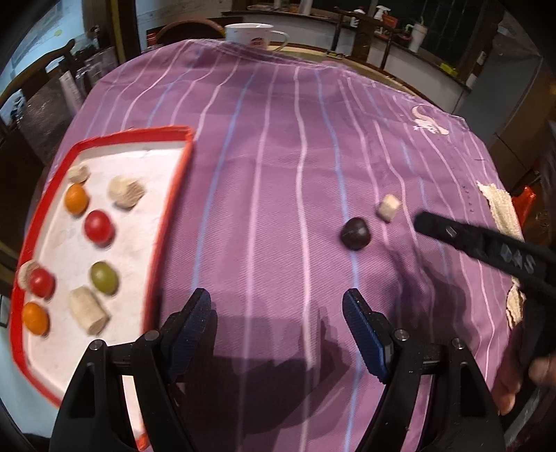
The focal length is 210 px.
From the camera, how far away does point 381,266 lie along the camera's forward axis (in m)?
0.175

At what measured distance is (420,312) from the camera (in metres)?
0.158

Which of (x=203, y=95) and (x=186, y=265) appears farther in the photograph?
(x=203, y=95)

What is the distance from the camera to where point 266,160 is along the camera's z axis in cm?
21.3

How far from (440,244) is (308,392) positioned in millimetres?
213

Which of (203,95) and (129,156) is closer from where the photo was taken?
(129,156)

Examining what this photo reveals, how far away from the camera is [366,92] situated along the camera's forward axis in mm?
357

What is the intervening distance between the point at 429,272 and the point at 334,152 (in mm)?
172

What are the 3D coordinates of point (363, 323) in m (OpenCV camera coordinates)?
(0.039, 0.040, 0.085)

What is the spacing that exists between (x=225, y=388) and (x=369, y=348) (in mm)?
107

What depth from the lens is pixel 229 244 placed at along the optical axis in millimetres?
171

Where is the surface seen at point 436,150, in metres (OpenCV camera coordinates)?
(0.283, -0.148, 0.280)

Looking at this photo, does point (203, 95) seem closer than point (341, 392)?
No

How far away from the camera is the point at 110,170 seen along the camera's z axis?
194mm

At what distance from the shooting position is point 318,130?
0.248 m

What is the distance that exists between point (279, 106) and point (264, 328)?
28.6 centimetres

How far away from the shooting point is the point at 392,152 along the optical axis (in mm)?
256

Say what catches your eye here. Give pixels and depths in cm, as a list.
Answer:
- dark plum (354, 234): 17.1 cm
- pale banana chunk (389, 207): 18.9 cm
- purple striped cloth (278, 174): 20.9 cm
- red-rimmed tray (174, 195): 15.8 cm
